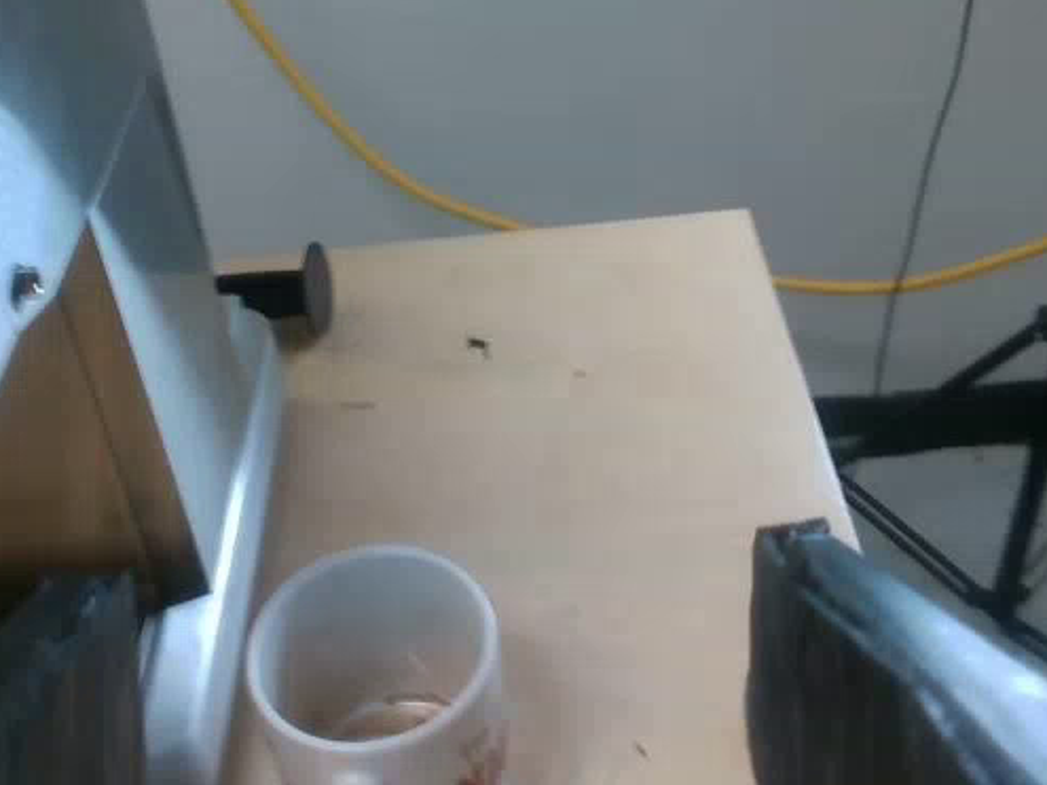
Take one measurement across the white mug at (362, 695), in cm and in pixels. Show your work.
True size ≈ 7.9 cm
Edges: (255, 701), (502, 688)
Size in pixels = √((502 - 255)² + (701 - 688)²) = 247 px
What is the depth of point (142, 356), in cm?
43.9
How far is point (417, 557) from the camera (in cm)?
44.9
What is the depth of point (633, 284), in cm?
70.9
